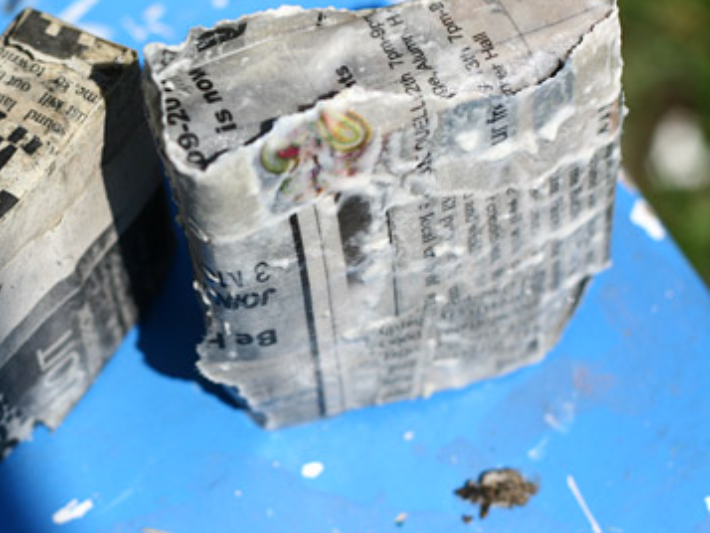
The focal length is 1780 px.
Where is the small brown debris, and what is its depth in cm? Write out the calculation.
Pixel: (498, 490)
Edges: (456, 494), (535, 484)
Apparent size = sqrt((535 - 456)^2 + (494 - 484)^2) = 80 px
Actual size: about 1.7 cm
Distance = focal length * actual size / apparent size = 1780 * 1.7 / 80 = 37.8 cm
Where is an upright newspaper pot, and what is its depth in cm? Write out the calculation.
Pixel: (394, 183)
Edges: (199, 347), (617, 32)
Apparent size = sqrt((617 - 199)^2 + (347 - 32)^2) = 523 px
Actual size: about 9.9 cm
Distance = focal length * actual size / apparent size = 1780 * 9.9 / 523 = 33.7 cm
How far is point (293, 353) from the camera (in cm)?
36.1
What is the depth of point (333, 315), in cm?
35.5
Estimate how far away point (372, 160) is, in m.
0.33
